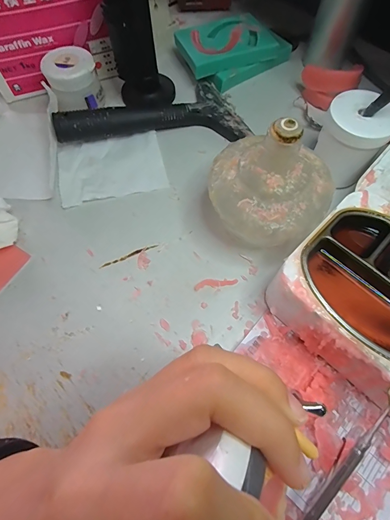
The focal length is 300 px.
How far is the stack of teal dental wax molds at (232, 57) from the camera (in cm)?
35.2
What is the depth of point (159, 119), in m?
0.294
